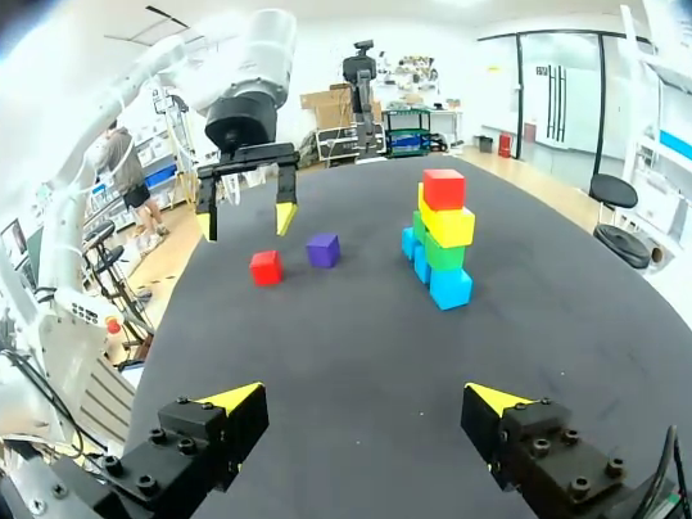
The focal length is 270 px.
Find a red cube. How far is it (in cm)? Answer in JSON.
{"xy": [267, 272], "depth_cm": 29.9}
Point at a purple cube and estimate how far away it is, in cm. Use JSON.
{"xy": [324, 247], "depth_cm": 30.7}
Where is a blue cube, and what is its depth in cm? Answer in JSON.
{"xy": [449, 289], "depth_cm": 24.4}
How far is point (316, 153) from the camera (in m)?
3.583
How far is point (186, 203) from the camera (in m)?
3.364
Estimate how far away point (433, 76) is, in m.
3.392
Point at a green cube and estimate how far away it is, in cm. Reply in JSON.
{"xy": [441, 257], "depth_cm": 24.1}
